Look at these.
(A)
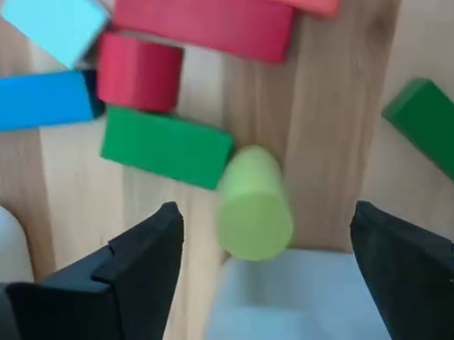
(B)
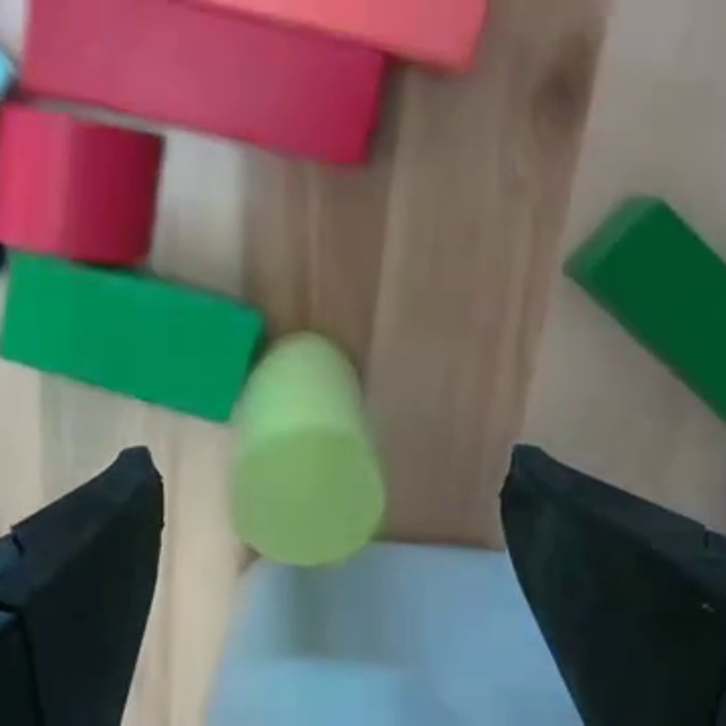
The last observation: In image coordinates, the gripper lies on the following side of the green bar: left.
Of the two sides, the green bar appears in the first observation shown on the right.
